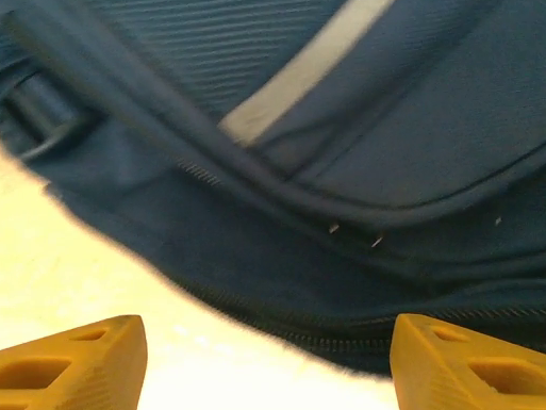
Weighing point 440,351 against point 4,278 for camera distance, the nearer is point 440,351.
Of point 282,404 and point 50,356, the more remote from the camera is point 282,404.
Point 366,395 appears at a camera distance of 15.0 centimetres.
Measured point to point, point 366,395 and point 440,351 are 8.5 centimetres apart.
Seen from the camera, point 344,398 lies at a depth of 15.2 centimetres.
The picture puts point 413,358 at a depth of 8.5 centimetres.
